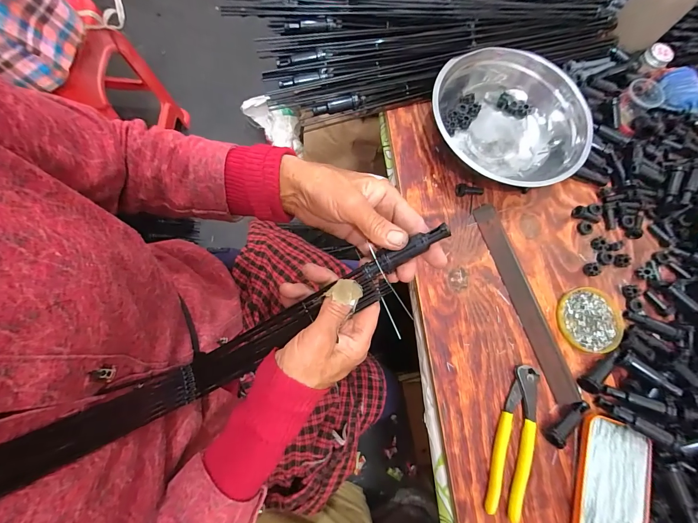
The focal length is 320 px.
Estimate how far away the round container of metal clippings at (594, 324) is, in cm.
42.7
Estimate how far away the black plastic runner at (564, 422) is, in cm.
37.8
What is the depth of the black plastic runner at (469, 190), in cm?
45.8
